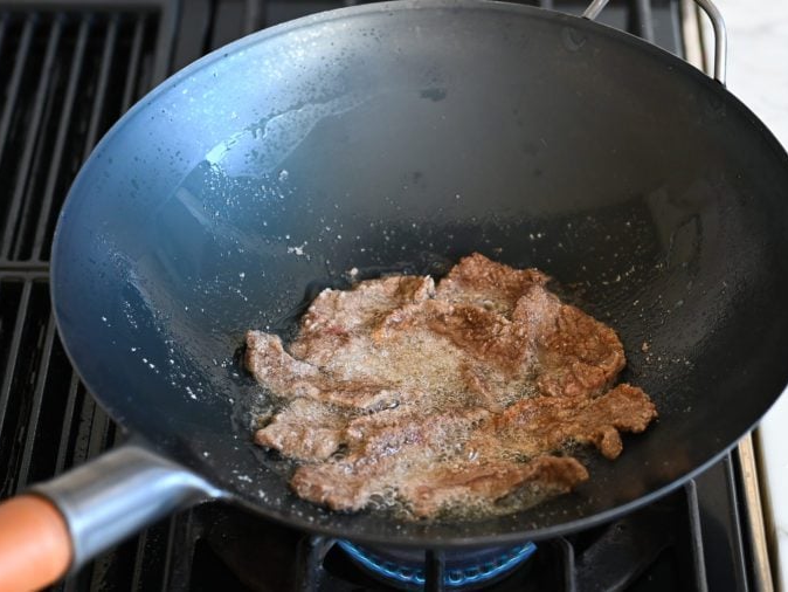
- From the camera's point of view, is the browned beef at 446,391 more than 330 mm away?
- Yes.
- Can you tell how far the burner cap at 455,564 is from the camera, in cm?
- About 66 cm.
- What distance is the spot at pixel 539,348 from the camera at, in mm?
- Around 748 mm.
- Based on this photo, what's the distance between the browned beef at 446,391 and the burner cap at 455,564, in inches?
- They're about 4 in apart.
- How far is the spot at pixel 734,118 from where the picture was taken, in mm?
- The camera is 720 mm from the spot at pixel 734,118.
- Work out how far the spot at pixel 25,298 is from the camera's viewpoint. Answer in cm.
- 76 cm or so.
